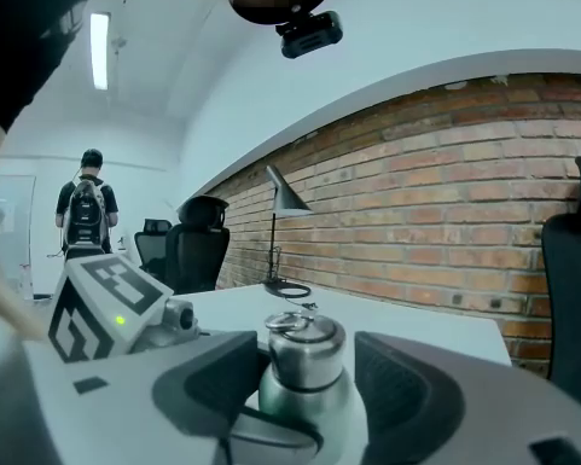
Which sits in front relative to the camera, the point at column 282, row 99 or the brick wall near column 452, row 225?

the brick wall near column 452, row 225

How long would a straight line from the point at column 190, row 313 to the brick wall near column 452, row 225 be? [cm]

about 58.5 cm

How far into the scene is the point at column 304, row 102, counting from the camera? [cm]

about 64.2 cm

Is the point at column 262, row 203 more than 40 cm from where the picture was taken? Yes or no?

yes

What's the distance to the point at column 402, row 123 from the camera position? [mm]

about 492 mm

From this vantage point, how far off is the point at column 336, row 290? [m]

about 0.649 m

